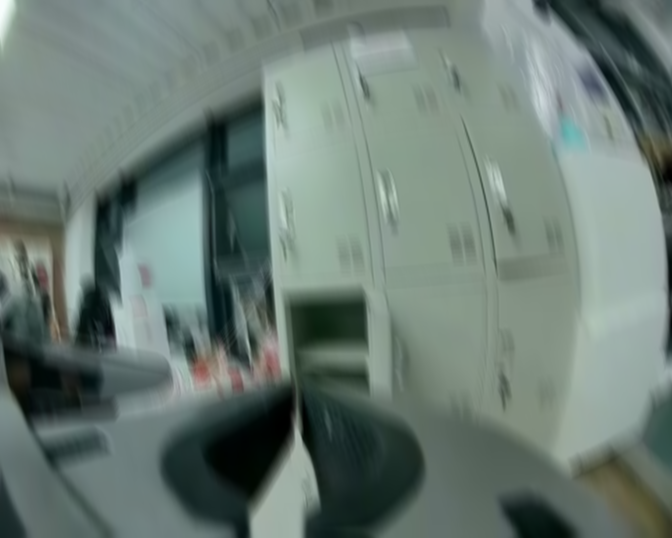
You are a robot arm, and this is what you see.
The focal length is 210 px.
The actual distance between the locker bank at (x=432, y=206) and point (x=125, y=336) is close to 72.2in.
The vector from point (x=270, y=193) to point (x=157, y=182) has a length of 89.8in.
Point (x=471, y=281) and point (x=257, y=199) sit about 59.8in from each other.
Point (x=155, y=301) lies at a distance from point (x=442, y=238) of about 70.6in.
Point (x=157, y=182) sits 70.2in from the camera.
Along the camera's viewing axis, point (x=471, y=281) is 20.0in out.
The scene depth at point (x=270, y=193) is 24.4in.
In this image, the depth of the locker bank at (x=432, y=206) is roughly 20.9in.
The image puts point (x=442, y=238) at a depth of 20.7in.
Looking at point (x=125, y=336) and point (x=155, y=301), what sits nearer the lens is point (x=125, y=336).
